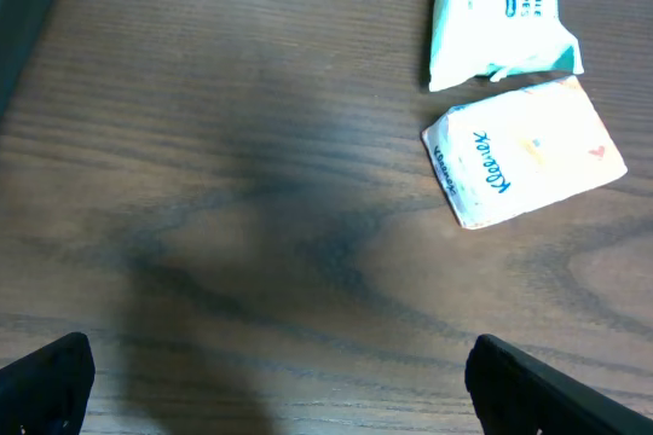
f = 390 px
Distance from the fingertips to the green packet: 18.5 centimeters.
